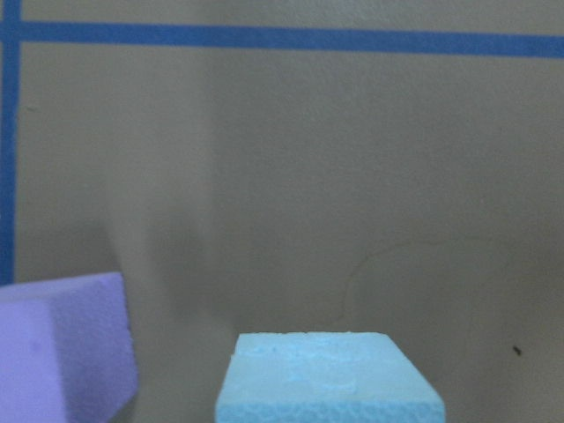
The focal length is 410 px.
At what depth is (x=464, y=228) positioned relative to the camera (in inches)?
7.53

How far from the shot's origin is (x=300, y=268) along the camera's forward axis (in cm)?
19.8

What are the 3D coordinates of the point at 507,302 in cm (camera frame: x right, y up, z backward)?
(10.6, -4.4, -19.0)

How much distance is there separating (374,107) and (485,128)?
0.05m

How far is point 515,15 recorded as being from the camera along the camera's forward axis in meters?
0.19

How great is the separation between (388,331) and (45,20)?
230 millimetres

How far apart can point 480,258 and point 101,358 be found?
0.18 metres

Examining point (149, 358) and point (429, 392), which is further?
point (149, 358)

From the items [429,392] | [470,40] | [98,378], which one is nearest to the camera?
[429,392]

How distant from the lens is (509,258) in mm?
190

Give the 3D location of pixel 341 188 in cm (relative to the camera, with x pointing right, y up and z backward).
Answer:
(2.8, 1.1, -19.5)

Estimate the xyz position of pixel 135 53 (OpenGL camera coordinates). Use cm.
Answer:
(-7.3, 7.8, -20.1)

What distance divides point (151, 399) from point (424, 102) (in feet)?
0.65

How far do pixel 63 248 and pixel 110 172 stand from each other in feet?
0.15

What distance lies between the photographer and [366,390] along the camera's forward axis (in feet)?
0.32

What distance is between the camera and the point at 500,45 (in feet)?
0.62

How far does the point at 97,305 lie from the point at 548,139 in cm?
21.7

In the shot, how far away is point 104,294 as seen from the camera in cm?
18.5

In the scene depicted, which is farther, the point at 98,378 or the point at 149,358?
the point at 149,358

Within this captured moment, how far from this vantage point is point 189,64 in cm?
19.9

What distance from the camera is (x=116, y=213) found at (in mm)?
204

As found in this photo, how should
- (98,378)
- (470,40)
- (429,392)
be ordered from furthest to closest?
(470,40) > (98,378) > (429,392)
